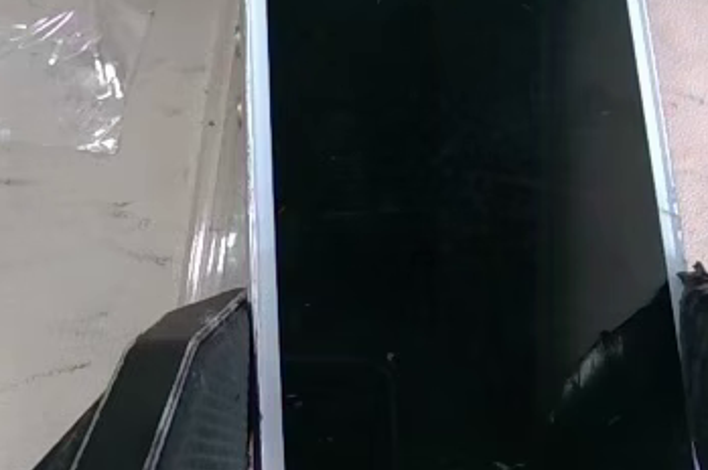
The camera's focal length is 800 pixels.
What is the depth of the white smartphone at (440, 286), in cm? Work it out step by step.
True size ≈ 5.3 cm
Edge pixels: (252, 293), (675, 279)
Size in pixels = sqrt((675 - 252)^2 + (293 - 279)^2) = 423 px
Distance = focal length * true size / size in pixels = 800 * 5.3 / 423 = 10.0 cm
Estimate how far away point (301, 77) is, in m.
0.104
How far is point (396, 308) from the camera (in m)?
0.098
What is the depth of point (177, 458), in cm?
6.8
